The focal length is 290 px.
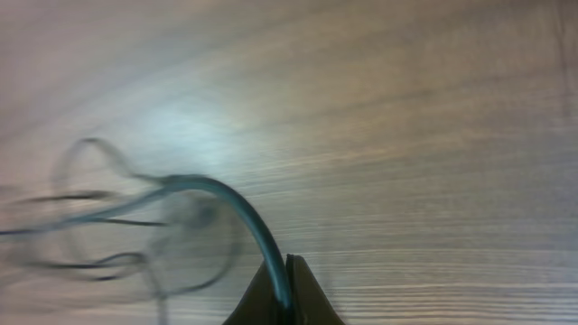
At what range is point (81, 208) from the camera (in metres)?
0.411

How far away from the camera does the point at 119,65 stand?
0.383m

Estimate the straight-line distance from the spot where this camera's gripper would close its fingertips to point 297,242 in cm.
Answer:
21.3

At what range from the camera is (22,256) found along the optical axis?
45.9cm

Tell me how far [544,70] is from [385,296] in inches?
9.14

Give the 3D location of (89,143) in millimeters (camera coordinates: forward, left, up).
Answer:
(404, 273, 26)

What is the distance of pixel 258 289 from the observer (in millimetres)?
69

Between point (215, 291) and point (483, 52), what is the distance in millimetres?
358

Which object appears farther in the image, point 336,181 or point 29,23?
point 29,23

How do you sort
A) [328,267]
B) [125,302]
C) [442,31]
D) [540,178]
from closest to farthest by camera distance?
[540,178]
[442,31]
[328,267]
[125,302]

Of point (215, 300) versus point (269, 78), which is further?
point (215, 300)

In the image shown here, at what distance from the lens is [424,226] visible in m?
0.261

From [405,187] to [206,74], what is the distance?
24.6 cm

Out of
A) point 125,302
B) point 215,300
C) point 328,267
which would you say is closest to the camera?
point 328,267

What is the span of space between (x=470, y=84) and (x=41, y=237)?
0.595 metres

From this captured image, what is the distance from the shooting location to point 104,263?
1.307ft

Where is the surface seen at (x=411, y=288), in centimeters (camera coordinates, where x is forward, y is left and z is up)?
(26.6, -11.5, -11.6)

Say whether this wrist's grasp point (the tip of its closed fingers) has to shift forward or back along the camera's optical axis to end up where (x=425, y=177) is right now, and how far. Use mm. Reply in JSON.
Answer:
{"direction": "forward", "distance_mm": 166}

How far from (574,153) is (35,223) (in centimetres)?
65.6

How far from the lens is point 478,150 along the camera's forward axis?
246 millimetres

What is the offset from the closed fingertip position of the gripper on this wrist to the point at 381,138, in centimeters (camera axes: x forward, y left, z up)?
(17.8, -8.9, 5.6)

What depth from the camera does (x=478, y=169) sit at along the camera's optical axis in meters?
0.246

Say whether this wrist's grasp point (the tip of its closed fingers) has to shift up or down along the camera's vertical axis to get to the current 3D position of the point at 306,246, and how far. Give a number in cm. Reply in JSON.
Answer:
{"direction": "down", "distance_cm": 5.1}

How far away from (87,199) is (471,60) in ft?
1.593

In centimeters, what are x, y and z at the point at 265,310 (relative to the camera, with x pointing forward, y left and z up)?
(6.2, 0.4, -3.2)

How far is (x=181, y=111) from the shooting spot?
1.148ft
